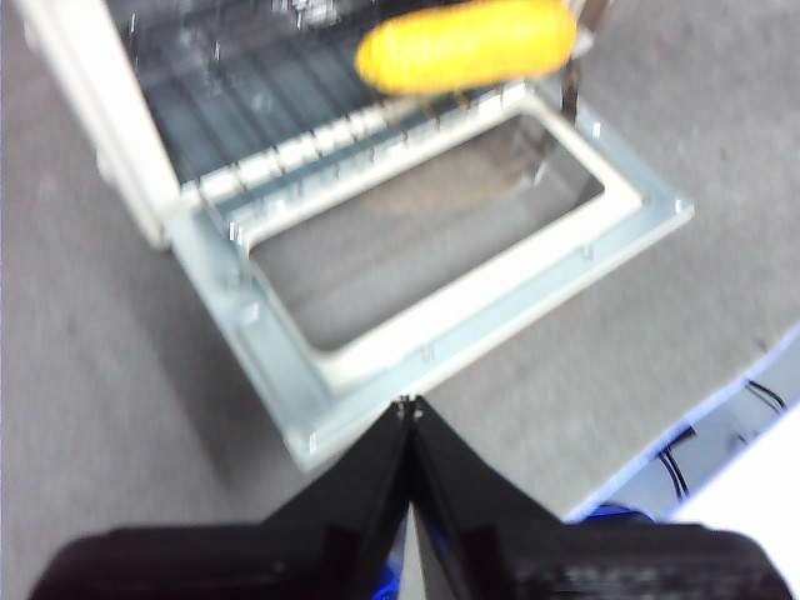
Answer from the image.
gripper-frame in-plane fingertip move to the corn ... 40 millimetres to the right and 96 millimetres up
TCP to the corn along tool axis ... 261 millimetres
